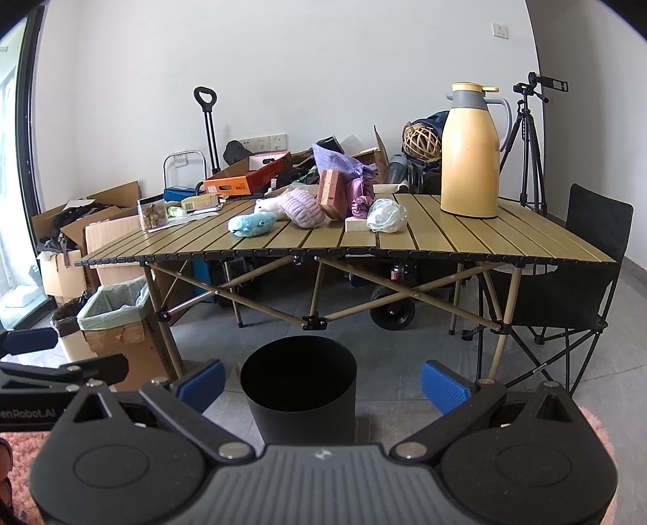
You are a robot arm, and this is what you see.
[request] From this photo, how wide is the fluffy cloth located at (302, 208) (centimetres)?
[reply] Just about 5.9 centimetres.
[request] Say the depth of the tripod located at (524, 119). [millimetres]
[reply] Roughly 921 millimetres.
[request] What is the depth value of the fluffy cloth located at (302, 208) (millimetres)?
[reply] 528 millimetres or so.
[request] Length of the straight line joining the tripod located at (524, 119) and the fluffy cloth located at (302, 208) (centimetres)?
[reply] Straight line: 114.5 centimetres.
